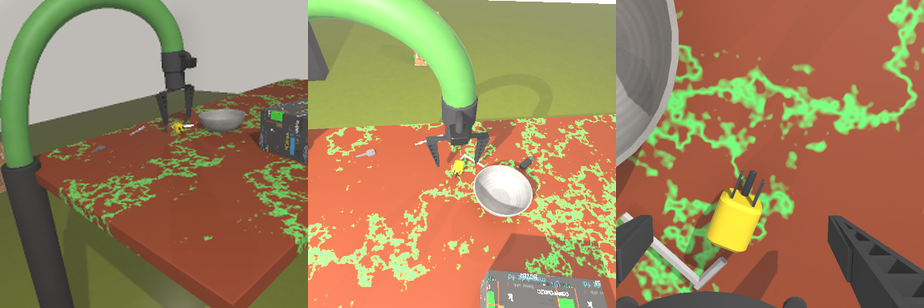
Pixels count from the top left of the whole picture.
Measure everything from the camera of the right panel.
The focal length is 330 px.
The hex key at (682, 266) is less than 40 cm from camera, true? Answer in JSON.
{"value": true}
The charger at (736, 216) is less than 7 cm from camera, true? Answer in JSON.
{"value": false}
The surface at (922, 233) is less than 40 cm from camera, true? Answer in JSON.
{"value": true}
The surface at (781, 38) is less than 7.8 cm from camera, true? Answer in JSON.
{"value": false}
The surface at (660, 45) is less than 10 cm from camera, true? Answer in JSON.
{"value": false}
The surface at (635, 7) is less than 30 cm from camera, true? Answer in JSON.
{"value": true}
